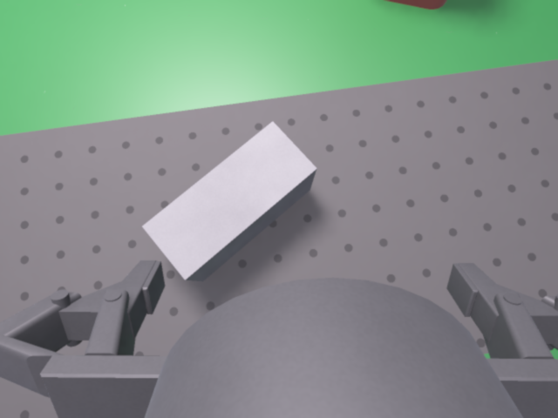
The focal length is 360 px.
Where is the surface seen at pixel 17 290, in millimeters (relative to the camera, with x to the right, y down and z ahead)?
(-183, 57, 255)

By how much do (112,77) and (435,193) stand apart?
26.6 centimetres

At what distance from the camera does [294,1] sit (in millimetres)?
305

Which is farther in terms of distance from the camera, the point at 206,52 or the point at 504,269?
the point at 206,52

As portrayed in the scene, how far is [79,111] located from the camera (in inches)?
11.20

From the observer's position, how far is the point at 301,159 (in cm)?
22.2

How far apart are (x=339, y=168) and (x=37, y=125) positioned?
23.5 centimetres

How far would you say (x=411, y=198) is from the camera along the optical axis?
0.881 ft

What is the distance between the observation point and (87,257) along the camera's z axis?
26.0 cm

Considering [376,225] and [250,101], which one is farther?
[250,101]

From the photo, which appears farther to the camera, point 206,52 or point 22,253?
point 206,52

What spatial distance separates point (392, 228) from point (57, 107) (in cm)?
27.3

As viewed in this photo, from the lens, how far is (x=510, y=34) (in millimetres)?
298

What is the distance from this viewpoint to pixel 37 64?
29.3cm

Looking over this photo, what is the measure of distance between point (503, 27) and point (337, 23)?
0.136m

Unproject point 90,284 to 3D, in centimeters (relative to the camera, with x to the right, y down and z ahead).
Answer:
(-13.2, 5.3, 25.6)

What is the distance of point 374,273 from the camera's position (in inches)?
10.12
